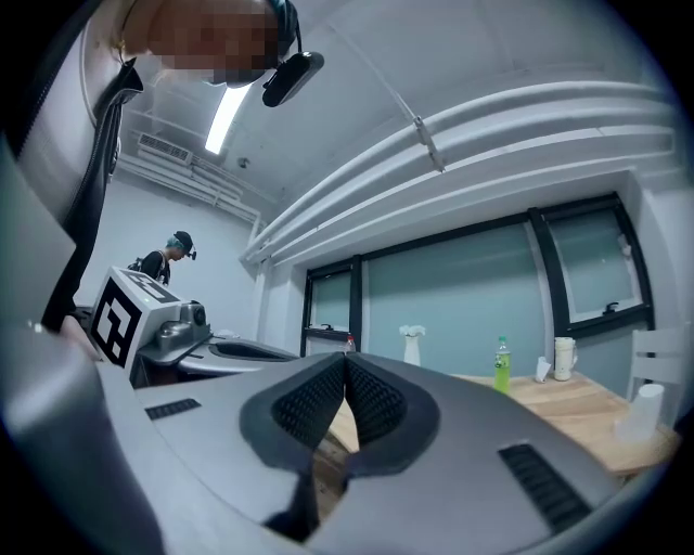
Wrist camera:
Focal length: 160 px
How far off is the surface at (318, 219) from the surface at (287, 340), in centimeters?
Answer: 154.0 cm
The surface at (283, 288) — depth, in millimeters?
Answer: 2213 mm
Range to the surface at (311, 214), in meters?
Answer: 1.491 m
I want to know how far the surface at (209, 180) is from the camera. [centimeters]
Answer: 185.9 cm
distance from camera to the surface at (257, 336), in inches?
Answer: 85.6 in
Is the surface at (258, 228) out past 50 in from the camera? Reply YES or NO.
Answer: YES
